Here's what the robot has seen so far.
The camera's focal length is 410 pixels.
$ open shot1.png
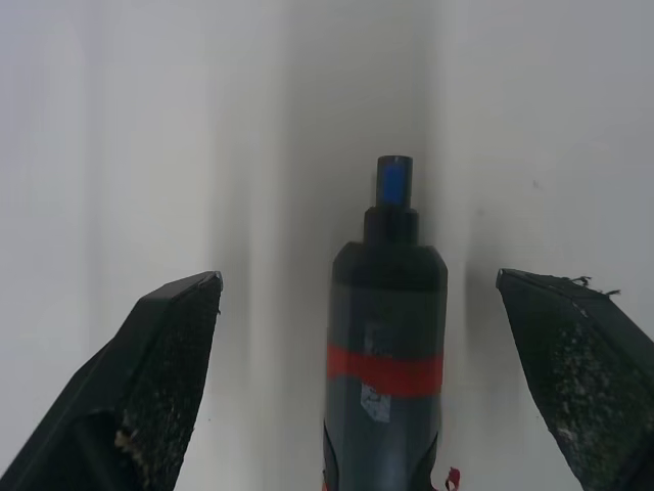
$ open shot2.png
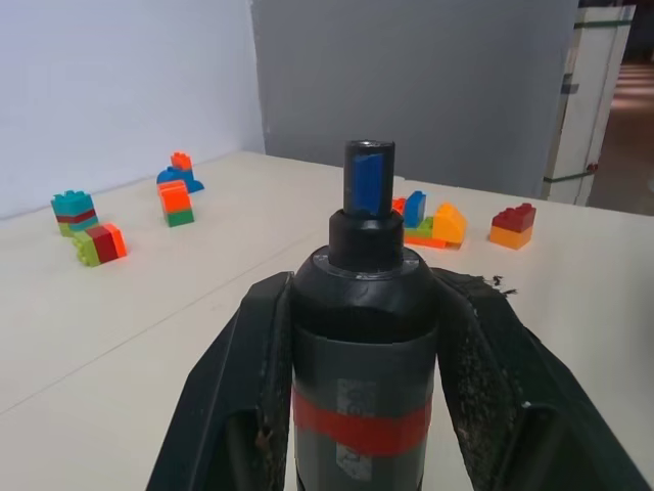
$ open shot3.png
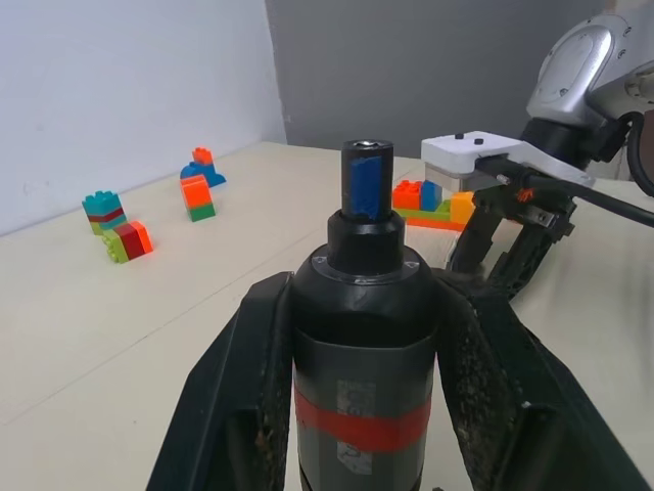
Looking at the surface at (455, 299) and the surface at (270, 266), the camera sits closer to the surface at (455, 299).
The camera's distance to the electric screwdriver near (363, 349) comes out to 3.1 inches.
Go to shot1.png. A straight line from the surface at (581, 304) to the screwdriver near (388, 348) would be 1.7 inches long.
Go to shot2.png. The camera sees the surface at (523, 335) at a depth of 2.6 inches.
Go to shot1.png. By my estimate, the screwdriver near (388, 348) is 3.8 inches from the camera.
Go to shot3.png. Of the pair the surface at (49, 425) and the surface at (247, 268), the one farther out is the surface at (247, 268).
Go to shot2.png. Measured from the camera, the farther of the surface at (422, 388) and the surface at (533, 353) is the surface at (422, 388).
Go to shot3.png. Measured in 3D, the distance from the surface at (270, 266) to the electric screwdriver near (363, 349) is 12.3 inches.
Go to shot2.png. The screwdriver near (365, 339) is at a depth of 3.1 inches.
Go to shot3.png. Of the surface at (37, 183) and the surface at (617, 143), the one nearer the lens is the surface at (617, 143).
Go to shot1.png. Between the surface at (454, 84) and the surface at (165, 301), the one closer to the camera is the surface at (165, 301).
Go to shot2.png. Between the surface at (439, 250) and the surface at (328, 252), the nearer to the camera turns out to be the surface at (328, 252).
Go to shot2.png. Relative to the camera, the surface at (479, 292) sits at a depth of 3.1 inches.
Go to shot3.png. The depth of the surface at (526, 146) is 8.7 inches.
